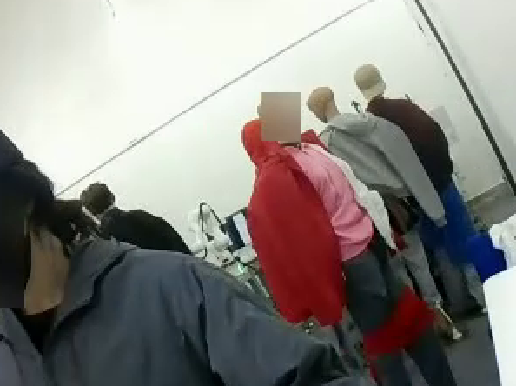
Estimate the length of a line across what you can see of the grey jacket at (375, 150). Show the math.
Real size: about 74.3 cm
Endpoints: (338, 115), (444, 215)
Apparent size = sqrt((444 - 338)^2 + (215 - 115)^2) = 146 px
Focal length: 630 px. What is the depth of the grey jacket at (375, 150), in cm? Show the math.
Depth = focal length * real size / apparent size = 630 * 74.3 / 146 = 320.6 cm
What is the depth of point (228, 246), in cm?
491.9
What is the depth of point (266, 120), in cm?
260.7
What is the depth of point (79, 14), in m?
4.511
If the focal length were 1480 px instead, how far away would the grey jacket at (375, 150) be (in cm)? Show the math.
Depth = focal length * real size / apparent size = 1480 * 74.3 / 146 = 753.2 cm
